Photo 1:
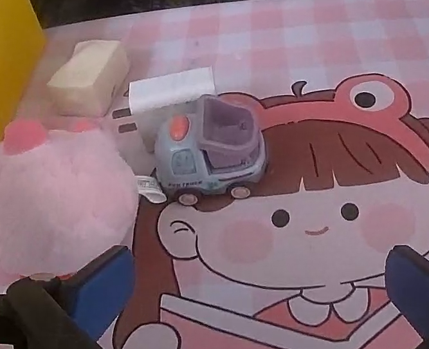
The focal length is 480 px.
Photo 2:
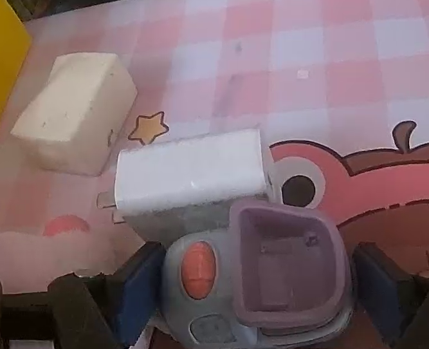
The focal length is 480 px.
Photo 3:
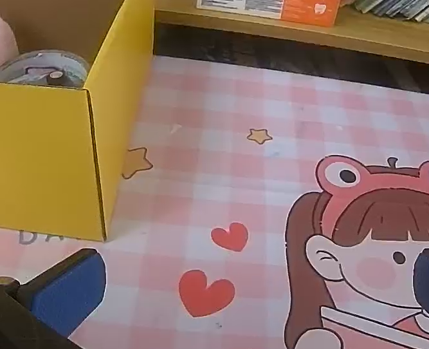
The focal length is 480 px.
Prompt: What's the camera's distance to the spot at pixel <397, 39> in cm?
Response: 47.4 centimeters

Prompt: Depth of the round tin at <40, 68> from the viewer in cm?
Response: 37.4 centimeters

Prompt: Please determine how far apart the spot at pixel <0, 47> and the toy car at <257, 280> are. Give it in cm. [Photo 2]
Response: 22.7 centimeters

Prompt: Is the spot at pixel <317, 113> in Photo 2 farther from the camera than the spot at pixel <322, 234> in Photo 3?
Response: No

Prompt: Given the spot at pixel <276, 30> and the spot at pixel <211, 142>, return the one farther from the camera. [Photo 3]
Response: The spot at pixel <276, 30>

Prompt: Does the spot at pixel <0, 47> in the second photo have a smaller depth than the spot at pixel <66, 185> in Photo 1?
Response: No

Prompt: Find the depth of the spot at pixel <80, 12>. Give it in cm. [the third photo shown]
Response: 41.0 centimeters

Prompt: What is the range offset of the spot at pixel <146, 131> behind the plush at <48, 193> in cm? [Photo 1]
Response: 7.8 centimeters

